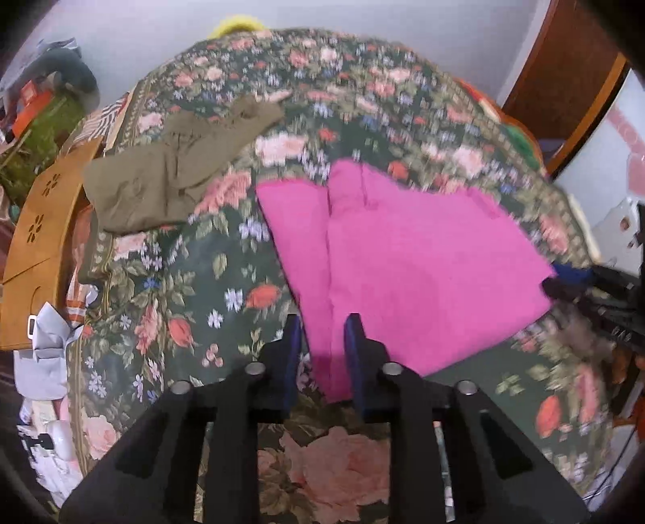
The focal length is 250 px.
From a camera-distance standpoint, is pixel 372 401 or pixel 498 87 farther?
pixel 498 87

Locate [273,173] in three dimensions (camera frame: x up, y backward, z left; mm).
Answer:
(81, -219, 47)

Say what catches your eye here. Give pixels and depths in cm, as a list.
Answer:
- olive-green garment [161, 177]: 28.4 cm
- pink pants [411, 258]: 15.6 cm
- floral bedspread [193, 282]: 16.4 cm

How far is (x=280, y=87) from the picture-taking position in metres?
0.42

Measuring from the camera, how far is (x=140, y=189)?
0.874 ft

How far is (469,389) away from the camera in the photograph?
0.06m

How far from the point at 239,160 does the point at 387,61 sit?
454 millimetres

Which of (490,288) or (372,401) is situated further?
(490,288)

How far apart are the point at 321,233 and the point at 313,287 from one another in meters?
0.04

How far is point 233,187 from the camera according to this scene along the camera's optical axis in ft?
0.68

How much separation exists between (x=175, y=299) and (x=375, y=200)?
16.8 cm

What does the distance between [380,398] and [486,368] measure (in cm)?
10.1

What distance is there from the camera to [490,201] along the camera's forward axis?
0.23 metres

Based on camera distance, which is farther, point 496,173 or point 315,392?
point 496,173

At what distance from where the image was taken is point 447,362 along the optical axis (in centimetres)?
11.9

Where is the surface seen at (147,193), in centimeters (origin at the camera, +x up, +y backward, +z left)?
(9.1, -26.8, 24.1)

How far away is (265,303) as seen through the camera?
0.16m

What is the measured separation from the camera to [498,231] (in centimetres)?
19.7
